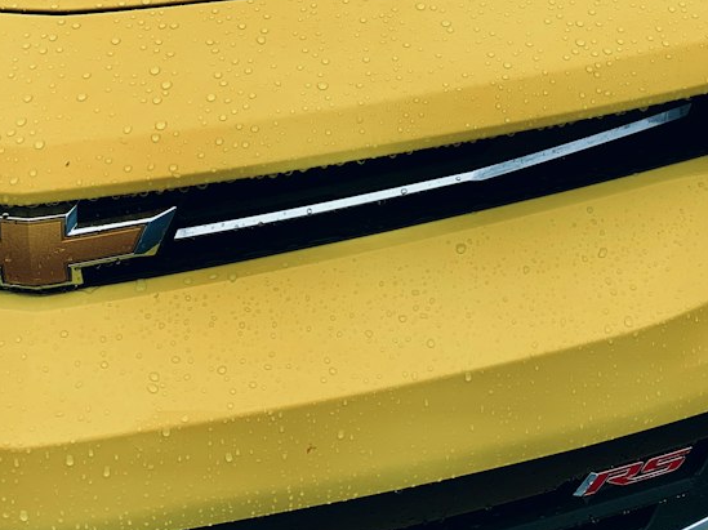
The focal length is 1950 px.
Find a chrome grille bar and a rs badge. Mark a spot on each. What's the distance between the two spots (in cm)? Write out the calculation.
Chrome grille bar: at (442, 181), depth ≈ 180.5 cm
Rs badge: at (632, 472), depth ≈ 183.3 cm
Offset in the image plane ≈ 32.9 cm
Depth offset = 183.3 - 180.5 = 2.8 cm
Distance = √(offset in the image plane² + depth offset²) = √(32.9² + 2.8²) = 33.0 cm
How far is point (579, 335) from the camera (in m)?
1.770
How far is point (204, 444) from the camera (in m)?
1.719
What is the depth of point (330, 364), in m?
1.737
